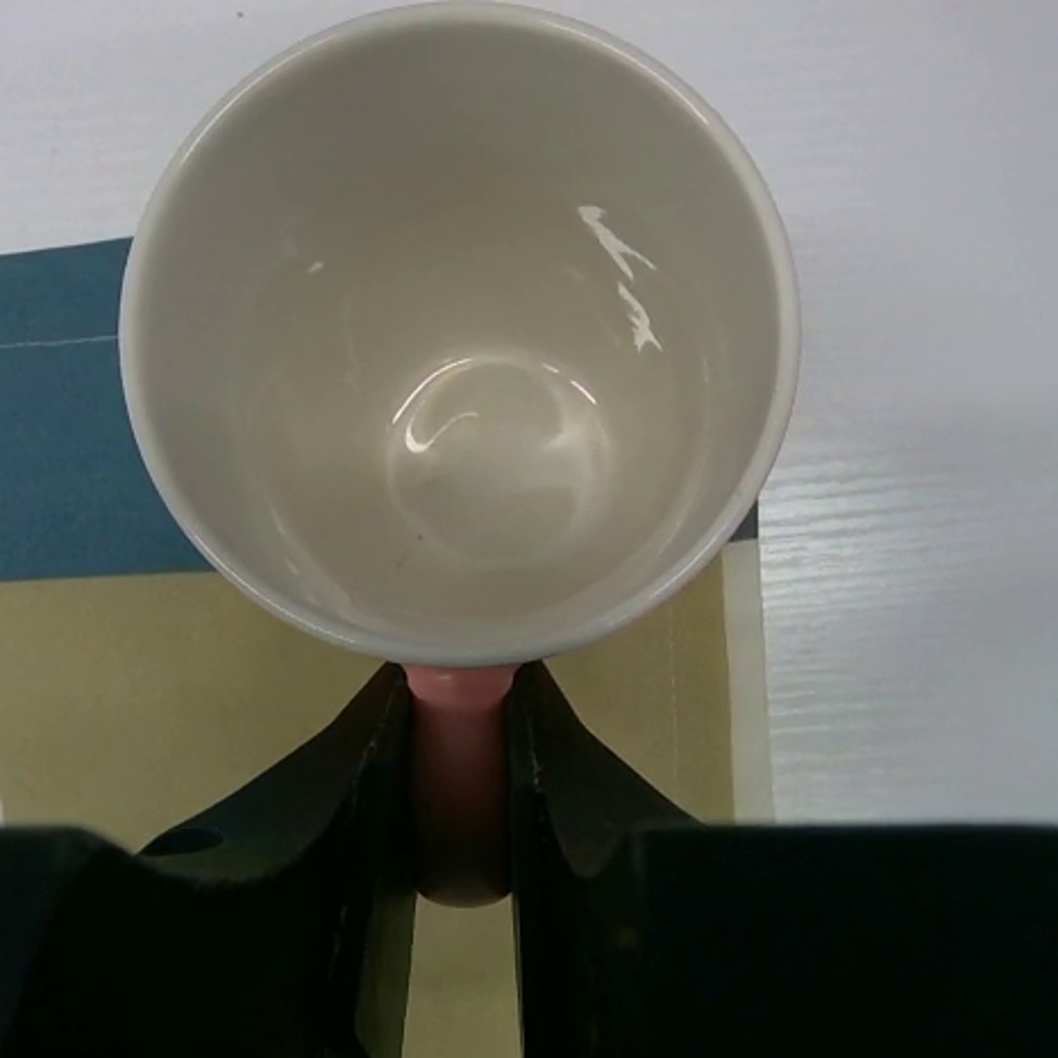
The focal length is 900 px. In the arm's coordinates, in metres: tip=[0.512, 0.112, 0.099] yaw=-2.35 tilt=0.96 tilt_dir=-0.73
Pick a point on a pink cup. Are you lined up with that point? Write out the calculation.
Pink cup: at (462, 341)
Going straight down, the gripper lands at: (467, 667)
Error right in the picture ≈ -0.001 m
Error up in the picture ≈ 0.057 m
Picture right, in the arm's axes = (cos(yaw), sin(yaw)) = (cos(-2.35), sin(-2.35)) = (-0.703, -0.711)
Picture up, in the arm's axes = (-sin(yaw), cos(yaw)) = (0.711, -0.703)
Move = error right × picture right + error up × picture up = -0.001 × (-0.703, -0.711) + 0.057 × (0.711, -0.703) = (0.041, -0.039) m
New position = tip + move = (0.512, 0.112) + (0.041, -0.039) = (0.553, 0.073) m
Length of the move = √(0.041² + (-0.039)²) = 0.057 m
Lined up (within 0.02 m)? 0.057 ≥ 0.02, so no
